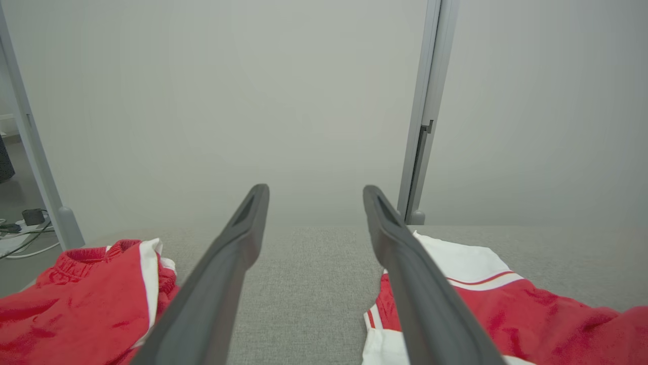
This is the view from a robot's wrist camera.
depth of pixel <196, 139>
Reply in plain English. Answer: That's 0.626 meters.
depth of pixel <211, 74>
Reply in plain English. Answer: That's 0.571 meters.
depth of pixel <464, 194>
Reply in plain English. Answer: That's 0.703 meters.
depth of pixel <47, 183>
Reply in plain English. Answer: That's 0.651 meters.
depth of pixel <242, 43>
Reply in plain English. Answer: That's 0.551 meters.
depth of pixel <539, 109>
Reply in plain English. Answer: That's 0.615 meters.
